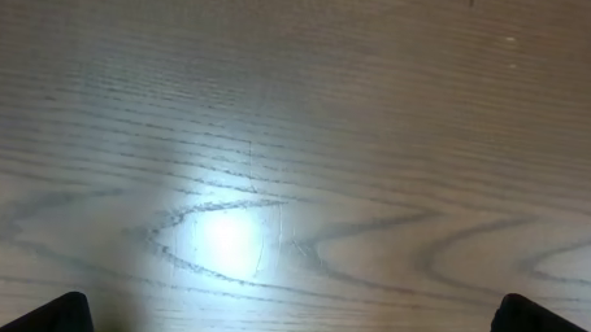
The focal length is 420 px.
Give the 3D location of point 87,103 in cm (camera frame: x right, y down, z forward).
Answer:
(-11.9, -3.6, 24.0)

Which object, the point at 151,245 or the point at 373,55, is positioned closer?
the point at 373,55

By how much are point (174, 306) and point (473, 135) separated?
0.813 feet

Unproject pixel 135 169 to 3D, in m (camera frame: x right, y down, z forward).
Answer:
(-0.100, 0.002, 0.261)

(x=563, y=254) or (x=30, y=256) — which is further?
(x=563, y=254)

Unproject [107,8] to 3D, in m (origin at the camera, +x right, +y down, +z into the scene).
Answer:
(-0.100, -0.084, 0.221)

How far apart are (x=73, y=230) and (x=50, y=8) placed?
0.448 ft

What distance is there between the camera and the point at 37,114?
0.779ft

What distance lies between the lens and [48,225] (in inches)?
10.50

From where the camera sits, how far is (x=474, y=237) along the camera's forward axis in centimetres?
33.1

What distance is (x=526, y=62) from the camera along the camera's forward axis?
10.92 inches

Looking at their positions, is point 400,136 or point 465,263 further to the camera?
point 465,263

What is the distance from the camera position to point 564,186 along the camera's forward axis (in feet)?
1.07

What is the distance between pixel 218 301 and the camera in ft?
1.03

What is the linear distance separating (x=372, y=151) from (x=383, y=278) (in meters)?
0.11

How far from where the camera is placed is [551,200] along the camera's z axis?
0.33 metres

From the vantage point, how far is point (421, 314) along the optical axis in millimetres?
357

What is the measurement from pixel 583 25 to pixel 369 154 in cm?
16.1

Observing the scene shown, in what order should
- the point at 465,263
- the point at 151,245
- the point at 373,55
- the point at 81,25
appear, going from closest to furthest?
1. the point at 81,25
2. the point at 373,55
3. the point at 151,245
4. the point at 465,263

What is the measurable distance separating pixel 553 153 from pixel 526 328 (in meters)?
0.28

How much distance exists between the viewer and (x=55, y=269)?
0.920ft

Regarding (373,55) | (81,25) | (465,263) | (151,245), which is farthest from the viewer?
(465,263)

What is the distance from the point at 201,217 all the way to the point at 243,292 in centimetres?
7.3
